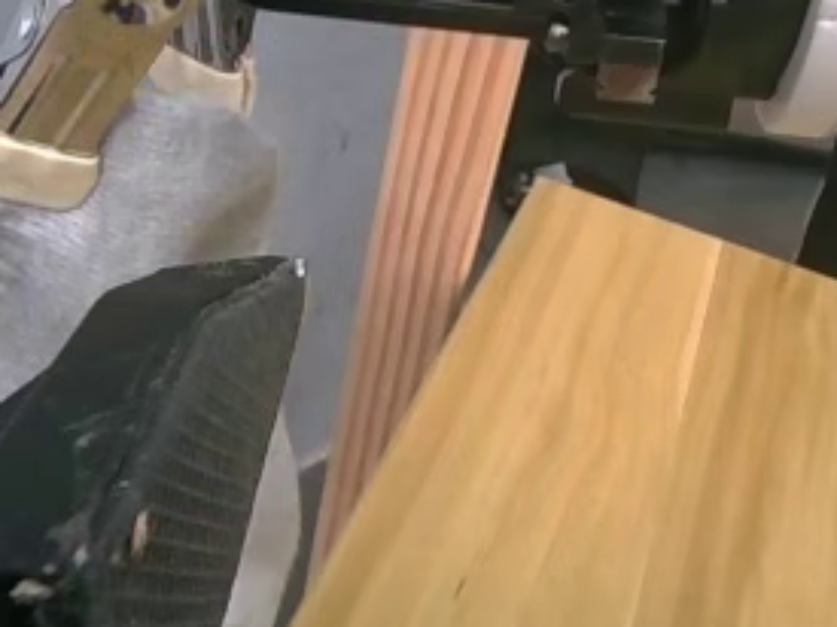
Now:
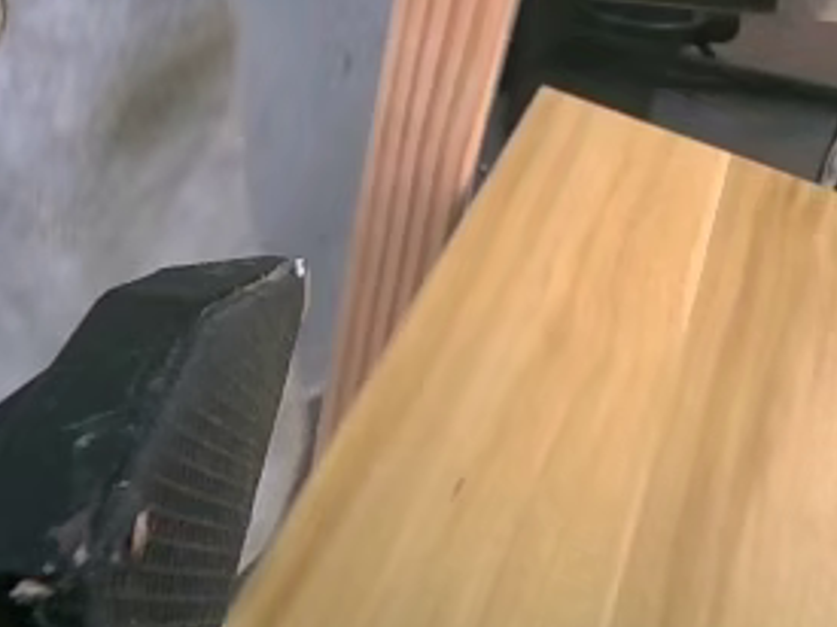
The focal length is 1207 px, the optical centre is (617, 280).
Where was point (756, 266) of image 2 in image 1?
[747, 354]
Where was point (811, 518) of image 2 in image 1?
[804, 609]
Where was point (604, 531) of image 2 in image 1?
[603, 626]
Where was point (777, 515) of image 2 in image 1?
[771, 607]
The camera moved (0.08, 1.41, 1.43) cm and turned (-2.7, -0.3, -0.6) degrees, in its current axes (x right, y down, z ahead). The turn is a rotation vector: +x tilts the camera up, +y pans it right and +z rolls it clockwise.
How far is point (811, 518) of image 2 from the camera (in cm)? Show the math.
Same point in image 1: (804, 609)
Lens distortion: small
Corrected for the turn = (804, 609) rotated by (2.7, 0.3, 0.6) degrees = (805, 551)
Disparity in y = 551 - 518 = 33 px
Pixels from centre = 551 - 280 = 271 px
Depth = (focal length * move down - pixels from centre * move ahead) / disparity = (1207 * 1.41 - 271 * 1.43) / 33 = (1701.87 - 387.53) / 33 = 1314.34 / 33 = 39.8 cm
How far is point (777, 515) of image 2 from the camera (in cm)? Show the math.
Same point in image 1: (771, 607)
Lens distortion: small
Corrected for the turn = (771, 607) rotated by (2.7, 0.3, 0.6) degrees = (773, 548)
Disparity in y = 548 - 515 = 33 px
Pixels from centre = 548 - 280 = 268 px
Depth = (focal length * move down - pixels from centre * move ahead) / disparity = (1207 * 1.41 - 268 * 1.43) / 33 = (1701.87 - 383.24) / 33 = 1318.63 / 33 = 40.0 cm
